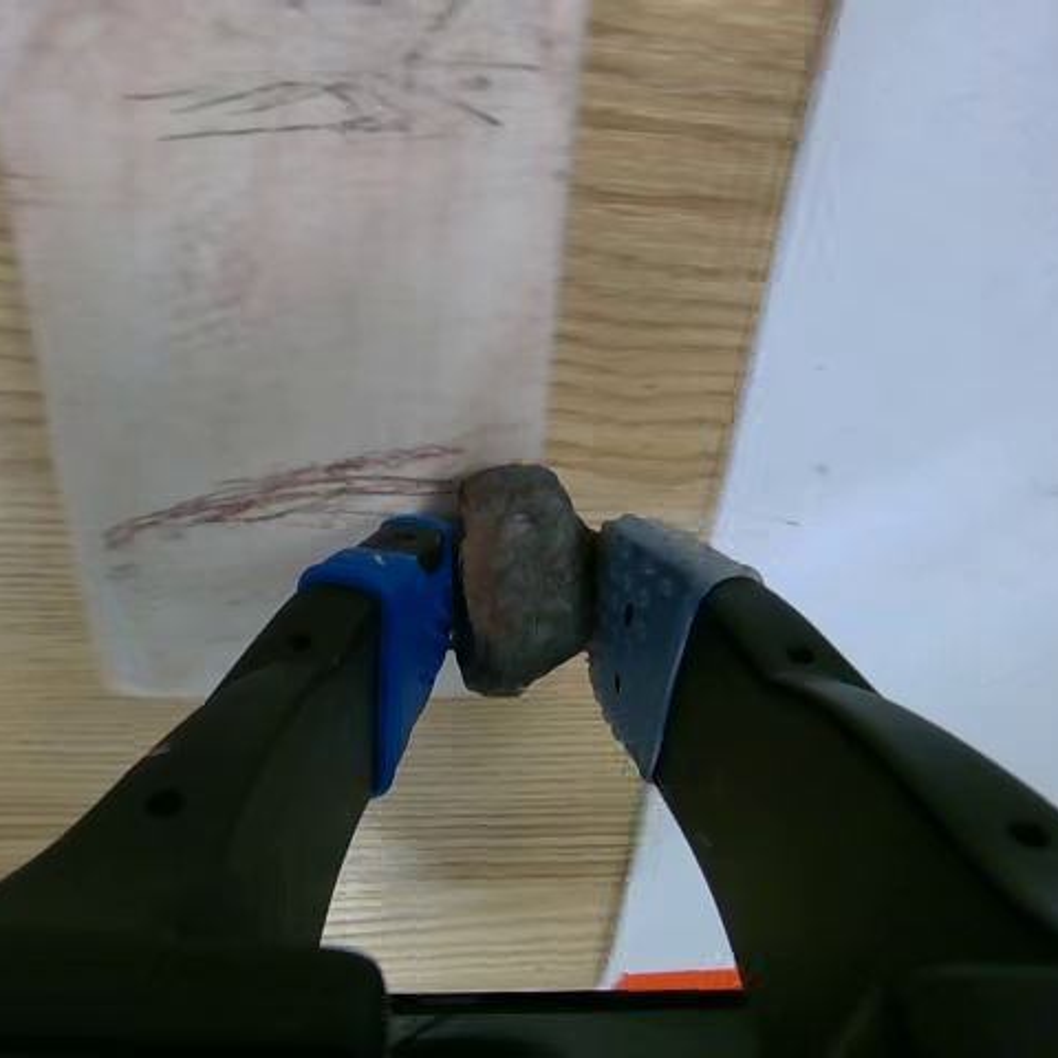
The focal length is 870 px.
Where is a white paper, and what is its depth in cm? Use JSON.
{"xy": [946, 331], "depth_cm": 11.9}
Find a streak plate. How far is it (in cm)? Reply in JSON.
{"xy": [287, 289], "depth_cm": 9.9}
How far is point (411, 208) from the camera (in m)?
0.10
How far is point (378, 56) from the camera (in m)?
0.09
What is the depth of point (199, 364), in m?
0.10
